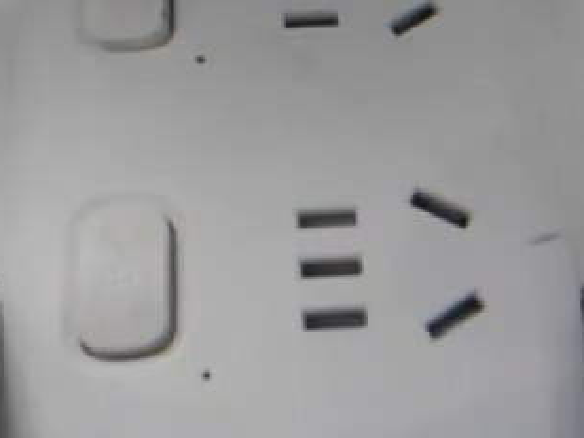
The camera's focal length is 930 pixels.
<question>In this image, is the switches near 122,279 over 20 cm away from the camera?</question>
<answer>nope</answer>
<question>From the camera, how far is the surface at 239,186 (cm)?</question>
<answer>11.1 cm</answer>
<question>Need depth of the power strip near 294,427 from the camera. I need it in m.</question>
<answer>0.102 m</answer>
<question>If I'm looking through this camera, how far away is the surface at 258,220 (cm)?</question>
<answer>11.0 cm</answer>
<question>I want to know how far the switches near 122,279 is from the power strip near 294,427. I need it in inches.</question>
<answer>1.0 in</answer>
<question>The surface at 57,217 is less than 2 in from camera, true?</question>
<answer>nope</answer>
